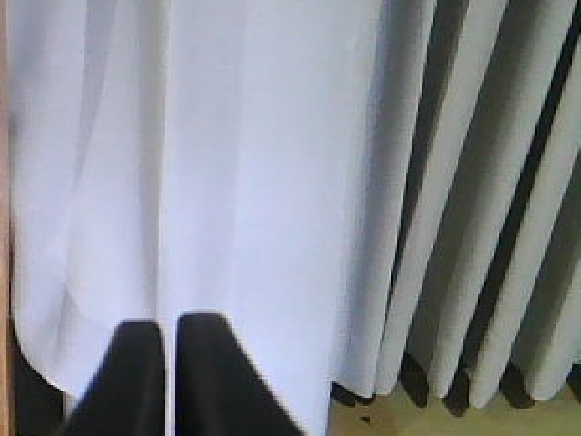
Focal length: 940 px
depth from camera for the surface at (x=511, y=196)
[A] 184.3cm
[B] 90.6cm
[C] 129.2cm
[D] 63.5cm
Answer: C
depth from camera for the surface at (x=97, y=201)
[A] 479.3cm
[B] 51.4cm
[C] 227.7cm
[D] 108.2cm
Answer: D
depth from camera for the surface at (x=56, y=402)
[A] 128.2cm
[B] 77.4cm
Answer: A
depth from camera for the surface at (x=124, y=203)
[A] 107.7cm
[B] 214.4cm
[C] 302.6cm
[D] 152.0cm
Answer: A
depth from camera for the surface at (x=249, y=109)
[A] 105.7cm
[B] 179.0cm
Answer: A
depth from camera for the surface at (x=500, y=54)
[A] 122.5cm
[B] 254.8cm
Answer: A
